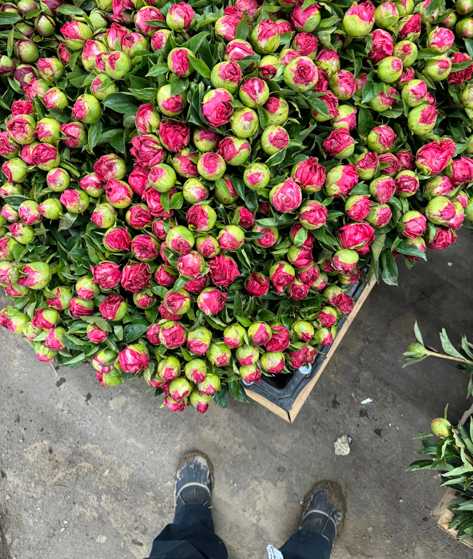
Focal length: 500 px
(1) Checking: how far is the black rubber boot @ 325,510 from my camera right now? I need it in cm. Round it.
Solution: 130 cm.
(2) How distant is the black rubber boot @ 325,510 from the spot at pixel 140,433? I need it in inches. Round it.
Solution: 21 in.
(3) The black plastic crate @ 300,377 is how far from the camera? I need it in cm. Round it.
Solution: 104 cm.
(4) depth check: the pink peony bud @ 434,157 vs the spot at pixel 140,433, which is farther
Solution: The spot at pixel 140,433.
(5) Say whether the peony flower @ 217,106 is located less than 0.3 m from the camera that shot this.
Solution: No.
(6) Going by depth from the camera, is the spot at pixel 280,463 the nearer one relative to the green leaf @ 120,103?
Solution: No.
